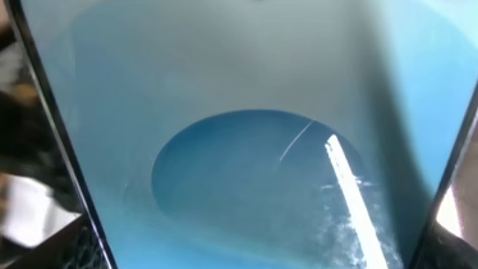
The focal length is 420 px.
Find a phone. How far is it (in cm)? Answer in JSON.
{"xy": [263, 63], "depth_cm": 6.3}
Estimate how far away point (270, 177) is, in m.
0.08
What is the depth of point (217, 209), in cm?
8.1
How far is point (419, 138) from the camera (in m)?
0.07
